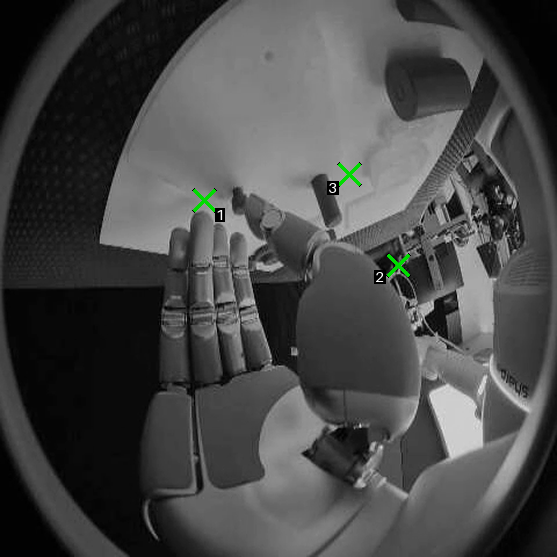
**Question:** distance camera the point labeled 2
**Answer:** 99.6 cm

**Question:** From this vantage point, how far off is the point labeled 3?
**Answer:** 14.6 cm

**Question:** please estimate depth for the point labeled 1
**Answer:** 12.0 cm

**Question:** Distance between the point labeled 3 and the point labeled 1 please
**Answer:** 15.0 cm

